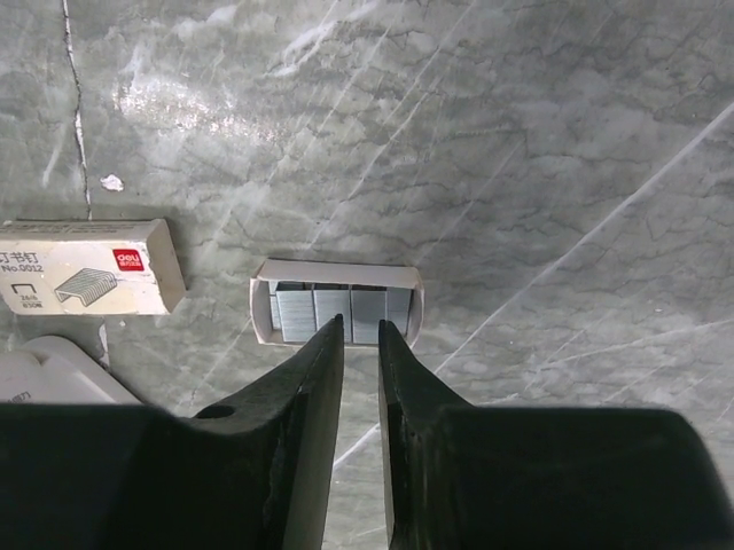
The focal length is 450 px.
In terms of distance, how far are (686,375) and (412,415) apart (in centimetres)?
17.6

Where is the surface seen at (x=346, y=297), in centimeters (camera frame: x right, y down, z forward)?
(-1.0, 0.8, 15.5)

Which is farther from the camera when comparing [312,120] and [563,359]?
[563,359]

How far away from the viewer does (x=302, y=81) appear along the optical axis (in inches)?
5.05

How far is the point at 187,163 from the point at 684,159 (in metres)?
0.16

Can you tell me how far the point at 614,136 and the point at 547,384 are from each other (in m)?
0.11

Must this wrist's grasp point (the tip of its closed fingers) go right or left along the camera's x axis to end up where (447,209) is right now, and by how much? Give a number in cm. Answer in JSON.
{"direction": "right", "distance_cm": 2.9}

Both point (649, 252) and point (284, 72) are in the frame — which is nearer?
point (284, 72)

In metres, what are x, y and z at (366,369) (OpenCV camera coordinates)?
(-0.004, 0.041, 0.191)

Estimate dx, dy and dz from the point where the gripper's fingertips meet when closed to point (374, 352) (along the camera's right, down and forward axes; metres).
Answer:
(0.005, 0.014, 0.037)

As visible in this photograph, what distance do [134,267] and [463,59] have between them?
119 mm

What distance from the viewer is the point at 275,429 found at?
6.0 cm

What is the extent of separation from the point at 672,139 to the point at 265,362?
0.17 m

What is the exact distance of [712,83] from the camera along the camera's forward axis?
0.13m

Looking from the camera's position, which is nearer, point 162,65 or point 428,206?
point 162,65

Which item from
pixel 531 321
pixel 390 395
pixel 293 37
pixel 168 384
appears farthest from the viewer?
pixel 168 384

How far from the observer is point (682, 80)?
0.13 m

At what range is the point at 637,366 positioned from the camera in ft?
0.62

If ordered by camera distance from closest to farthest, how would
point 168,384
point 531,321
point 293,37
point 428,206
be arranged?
point 293,37 → point 428,206 → point 531,321 → point 168,384

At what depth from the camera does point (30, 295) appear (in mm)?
150

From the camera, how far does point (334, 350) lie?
4.60 inches

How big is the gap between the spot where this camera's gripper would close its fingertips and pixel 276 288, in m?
0.03

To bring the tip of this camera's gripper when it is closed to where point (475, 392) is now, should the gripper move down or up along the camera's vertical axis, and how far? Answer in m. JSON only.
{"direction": "down", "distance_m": 0.034}

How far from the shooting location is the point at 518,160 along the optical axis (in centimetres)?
14.0

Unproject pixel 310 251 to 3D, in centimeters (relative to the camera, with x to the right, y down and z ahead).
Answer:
(-2.3, -0.7, 15.9)

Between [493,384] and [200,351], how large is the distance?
12.5cm

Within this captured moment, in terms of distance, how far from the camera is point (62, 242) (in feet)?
0.46
